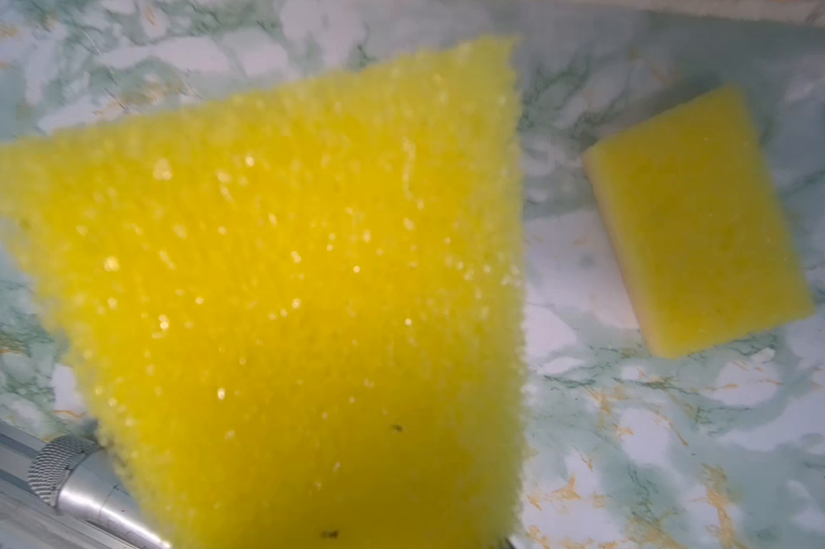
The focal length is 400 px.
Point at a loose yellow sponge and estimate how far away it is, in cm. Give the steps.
Pixel: (694, 225)
Endpoints: (659, 114), (734, 339)
Size in pixels = sqrt((734 - 659)^2 + (339 - 114)^2) = 237 px
Actual size ≈ 11.5 cm
Distance from the camera = focal length * actual size / size in pixels = 400 * 11.5 / 237 = 19.4 cm
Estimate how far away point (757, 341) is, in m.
0.222
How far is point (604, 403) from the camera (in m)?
0.240
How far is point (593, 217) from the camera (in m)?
0.234
